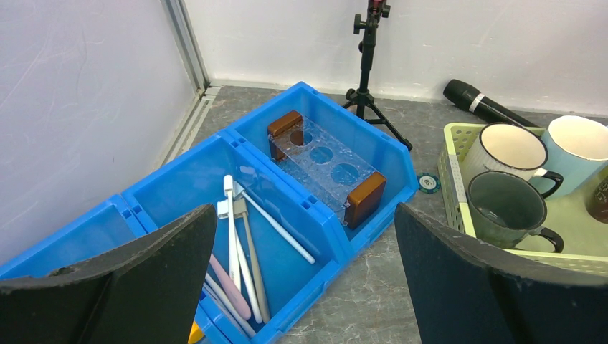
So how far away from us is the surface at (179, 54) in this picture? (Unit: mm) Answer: Looks like 628 mm.
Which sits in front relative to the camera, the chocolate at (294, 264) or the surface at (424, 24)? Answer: I'd need a view that shows the chocolate, and this one doesn't.
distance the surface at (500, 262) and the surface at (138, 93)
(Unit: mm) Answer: Straight line: 582 mm.
